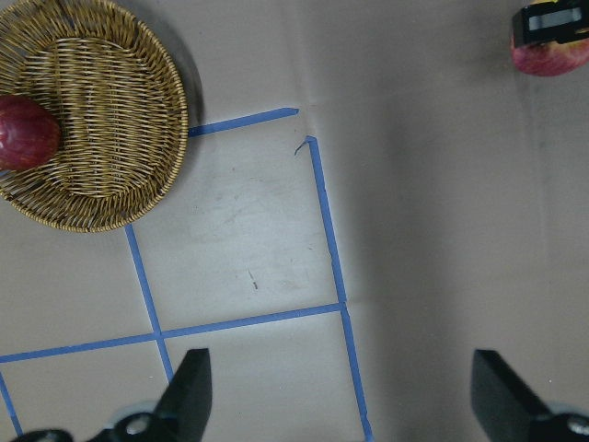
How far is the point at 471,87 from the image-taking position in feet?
1.489

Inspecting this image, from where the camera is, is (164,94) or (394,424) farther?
(394,424)

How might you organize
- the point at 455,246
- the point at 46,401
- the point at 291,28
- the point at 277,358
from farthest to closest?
1. the point at 46,401
2. the point at 277,358
3. the point at 455,246
4. the point at 291,28

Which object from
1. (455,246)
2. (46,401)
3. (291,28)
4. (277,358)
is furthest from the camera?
(46,401)

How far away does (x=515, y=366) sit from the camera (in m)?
0.521

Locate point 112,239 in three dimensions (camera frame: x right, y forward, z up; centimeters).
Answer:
(-23.0, 52.0, -2.4)

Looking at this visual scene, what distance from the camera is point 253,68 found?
46.5 cm

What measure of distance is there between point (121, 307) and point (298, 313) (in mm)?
222

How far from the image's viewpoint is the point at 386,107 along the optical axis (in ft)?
1.525

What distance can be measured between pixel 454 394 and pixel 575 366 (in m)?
0.148

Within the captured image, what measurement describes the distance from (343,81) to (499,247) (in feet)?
0.841

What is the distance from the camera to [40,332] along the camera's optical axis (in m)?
0.555

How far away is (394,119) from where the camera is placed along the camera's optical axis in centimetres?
46.7

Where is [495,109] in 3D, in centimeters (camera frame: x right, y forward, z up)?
(20.6, 45.7, 11.8)

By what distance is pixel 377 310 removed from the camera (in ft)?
1.698

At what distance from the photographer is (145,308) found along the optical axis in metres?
0.537

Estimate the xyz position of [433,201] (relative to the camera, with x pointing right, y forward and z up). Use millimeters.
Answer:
(147, 484, 21)

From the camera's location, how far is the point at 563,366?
518mm

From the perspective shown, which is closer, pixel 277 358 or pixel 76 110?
pixel 76 110

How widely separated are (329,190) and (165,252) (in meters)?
0.212

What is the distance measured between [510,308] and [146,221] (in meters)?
0.443

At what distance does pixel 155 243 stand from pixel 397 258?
0.288m

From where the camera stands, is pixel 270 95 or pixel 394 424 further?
pixel 394 424
